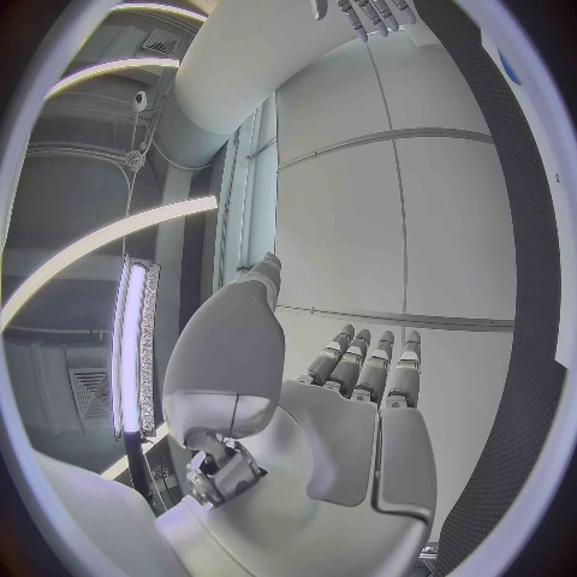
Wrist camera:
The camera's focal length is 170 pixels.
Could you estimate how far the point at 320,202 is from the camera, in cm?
Approx. 96.7cm.
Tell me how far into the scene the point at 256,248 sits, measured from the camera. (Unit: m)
Approx. 1.771m.
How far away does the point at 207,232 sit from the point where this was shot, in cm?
Approx. 174.1cm.
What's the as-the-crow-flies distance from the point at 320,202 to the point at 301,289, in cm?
Approx. 46.4cm.
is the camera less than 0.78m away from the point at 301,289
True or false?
False.
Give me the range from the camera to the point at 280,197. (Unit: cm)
Approx. 114.9cm.
